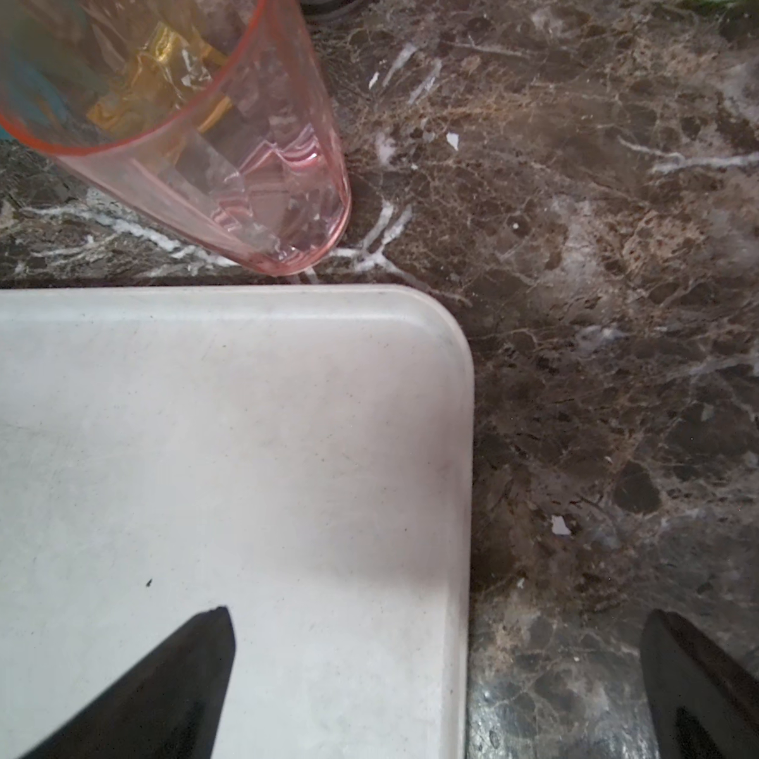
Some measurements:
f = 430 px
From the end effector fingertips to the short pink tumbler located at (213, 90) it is 5 inches.
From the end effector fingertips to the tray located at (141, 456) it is 6 inches.
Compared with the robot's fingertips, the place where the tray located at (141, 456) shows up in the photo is higher.
